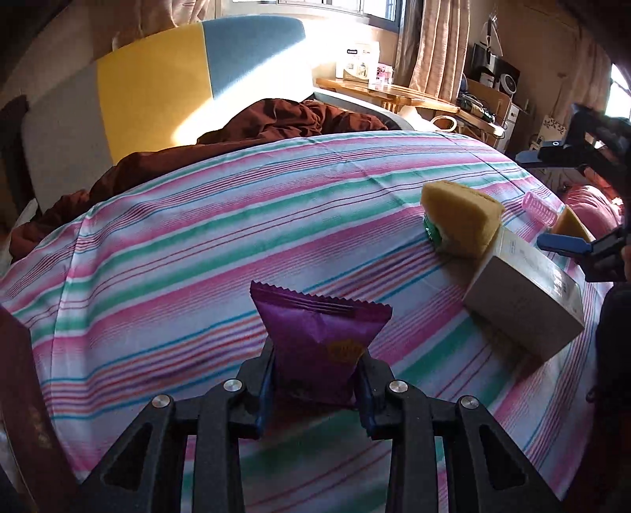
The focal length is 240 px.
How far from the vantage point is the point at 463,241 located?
0.164m

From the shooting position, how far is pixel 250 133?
1.302 feet

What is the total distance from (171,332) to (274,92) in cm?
87.3

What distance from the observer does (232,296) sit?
0.152 meters

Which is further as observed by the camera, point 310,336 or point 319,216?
point 319,216

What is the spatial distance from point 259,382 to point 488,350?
0.494ft

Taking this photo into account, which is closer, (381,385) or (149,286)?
(381,385)

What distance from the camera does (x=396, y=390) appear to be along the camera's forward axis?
0.072 meters

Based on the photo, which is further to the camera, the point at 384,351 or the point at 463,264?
the point at 463,264

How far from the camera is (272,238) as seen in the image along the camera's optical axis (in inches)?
7.44

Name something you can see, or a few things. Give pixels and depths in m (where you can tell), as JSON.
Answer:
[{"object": "purple snack packet", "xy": [317, 339], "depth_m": 0.082}, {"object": "wooden table", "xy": [394, 92], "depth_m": 0.720}, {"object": "sponge", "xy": [459, 217], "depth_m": 0.155}, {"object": "striped cloth", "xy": [196, 252], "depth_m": 0.175}, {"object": "brown blanket", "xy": [256, 130]}, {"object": "carton", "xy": [524, 299]}]

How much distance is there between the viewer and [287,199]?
22.5 centimetres

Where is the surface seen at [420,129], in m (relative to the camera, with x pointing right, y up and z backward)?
(0.465, 0.640, -0.840)

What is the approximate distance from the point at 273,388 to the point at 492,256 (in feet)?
0.473

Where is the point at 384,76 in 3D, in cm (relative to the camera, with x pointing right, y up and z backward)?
(37.8, 106.5, -92.6)

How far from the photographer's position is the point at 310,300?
8.4 cm

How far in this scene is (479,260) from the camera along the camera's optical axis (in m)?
0.168

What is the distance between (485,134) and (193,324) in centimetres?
223.0
